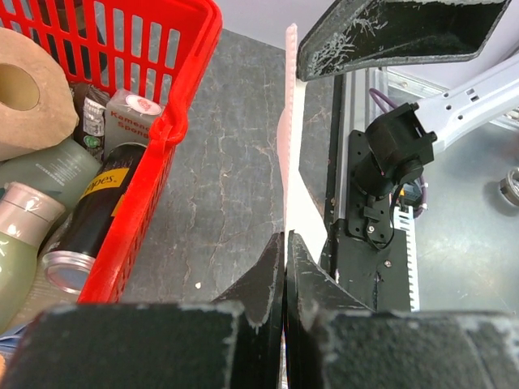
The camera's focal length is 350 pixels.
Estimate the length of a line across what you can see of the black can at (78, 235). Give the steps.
Actual span: about 14.5 cm
Opposite edges: (56, 285), (120, 145)
Apparent span = sqrt((120 - 56)^2 + (285 - 145)^2) = 154 px
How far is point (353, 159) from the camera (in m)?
0.56
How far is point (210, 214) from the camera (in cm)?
45.8
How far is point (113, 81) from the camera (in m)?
0.35
